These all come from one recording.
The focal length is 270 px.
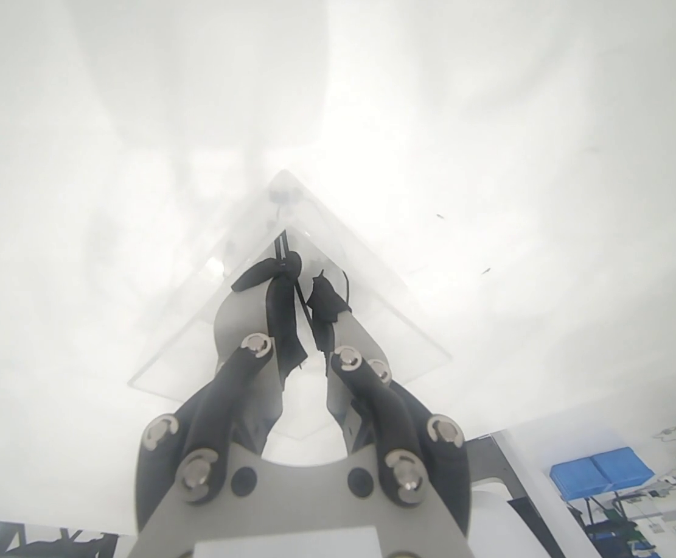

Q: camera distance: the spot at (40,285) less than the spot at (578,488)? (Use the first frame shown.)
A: yes
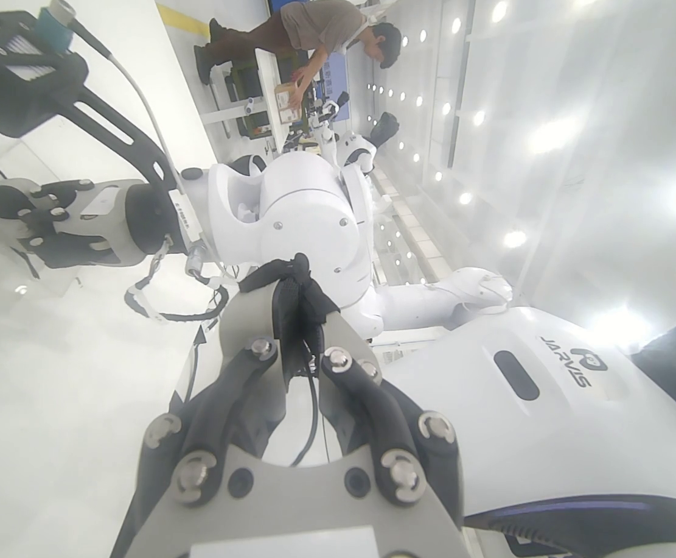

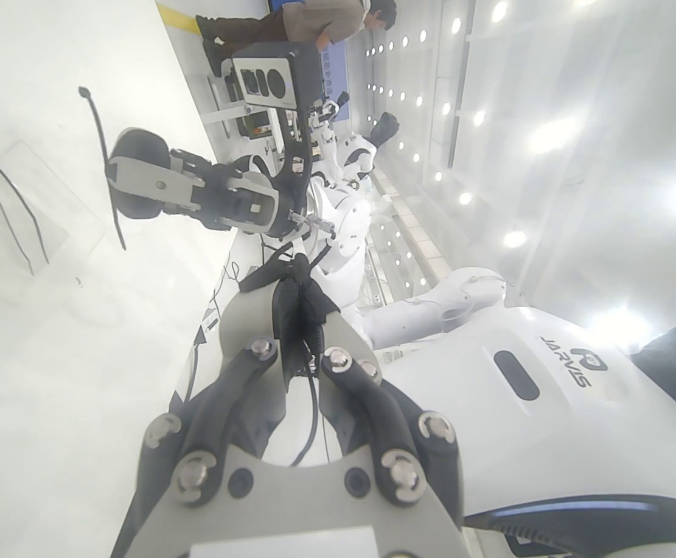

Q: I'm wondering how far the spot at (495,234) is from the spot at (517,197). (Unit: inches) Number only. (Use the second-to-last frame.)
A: 25.9
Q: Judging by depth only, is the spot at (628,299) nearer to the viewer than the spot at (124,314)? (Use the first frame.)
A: no
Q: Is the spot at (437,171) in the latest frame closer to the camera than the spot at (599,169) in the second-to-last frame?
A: no
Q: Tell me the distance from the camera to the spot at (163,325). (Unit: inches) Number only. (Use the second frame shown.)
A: 15.0
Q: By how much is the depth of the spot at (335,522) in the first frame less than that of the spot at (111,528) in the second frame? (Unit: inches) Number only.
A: 7.8
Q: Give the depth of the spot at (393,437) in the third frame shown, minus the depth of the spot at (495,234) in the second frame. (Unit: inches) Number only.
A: -195.1
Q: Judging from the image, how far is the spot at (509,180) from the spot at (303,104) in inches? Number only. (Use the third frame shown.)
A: 212.9
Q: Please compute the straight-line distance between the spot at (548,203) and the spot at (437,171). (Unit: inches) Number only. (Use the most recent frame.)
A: 95.5
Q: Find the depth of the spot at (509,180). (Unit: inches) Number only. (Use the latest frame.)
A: 185.2
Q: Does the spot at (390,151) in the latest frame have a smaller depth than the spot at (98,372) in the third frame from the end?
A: no
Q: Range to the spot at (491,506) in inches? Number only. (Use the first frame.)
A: 13.0
